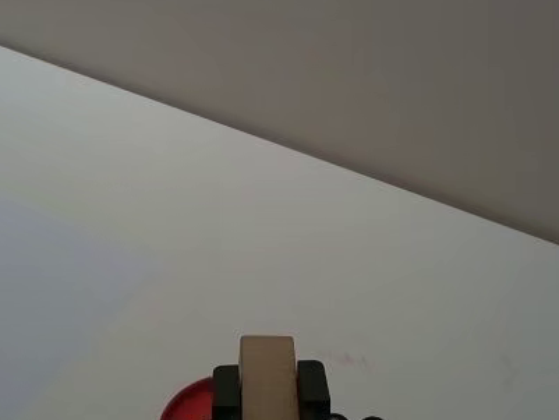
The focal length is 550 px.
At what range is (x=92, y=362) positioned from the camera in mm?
254

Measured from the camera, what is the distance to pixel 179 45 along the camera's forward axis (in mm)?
448

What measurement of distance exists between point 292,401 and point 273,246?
0.602 feet

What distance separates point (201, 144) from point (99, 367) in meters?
0.197

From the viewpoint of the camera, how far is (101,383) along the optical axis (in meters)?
0.247

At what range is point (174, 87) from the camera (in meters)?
0.467

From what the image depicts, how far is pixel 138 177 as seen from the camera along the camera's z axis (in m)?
0.359

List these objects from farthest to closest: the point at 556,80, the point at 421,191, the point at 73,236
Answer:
the point at 421,191, the point at 556,80, the point at 73,236

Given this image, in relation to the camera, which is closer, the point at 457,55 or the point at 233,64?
the point at 457,55

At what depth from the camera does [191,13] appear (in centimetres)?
43.2

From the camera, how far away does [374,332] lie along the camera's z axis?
30.0cm

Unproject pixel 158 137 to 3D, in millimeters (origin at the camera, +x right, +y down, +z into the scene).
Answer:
(-89, -53, 400)

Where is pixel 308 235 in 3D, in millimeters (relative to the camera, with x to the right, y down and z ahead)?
(18, 16, 350)

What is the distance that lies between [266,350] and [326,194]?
0.757 ft

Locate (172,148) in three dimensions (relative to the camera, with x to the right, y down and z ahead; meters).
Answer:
(-0.077, -0.044, 0.392)

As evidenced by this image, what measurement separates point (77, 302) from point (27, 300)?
0.081 ft

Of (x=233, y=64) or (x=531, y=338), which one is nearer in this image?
(x=531, y=338)

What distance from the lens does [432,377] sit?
0.937 feet

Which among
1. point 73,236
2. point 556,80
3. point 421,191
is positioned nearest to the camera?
point 73,236

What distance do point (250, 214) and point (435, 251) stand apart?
12.5cm

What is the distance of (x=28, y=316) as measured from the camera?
26.4 centimetres

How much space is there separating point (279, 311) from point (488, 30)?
22.9 cm

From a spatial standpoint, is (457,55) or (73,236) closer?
(73,236)
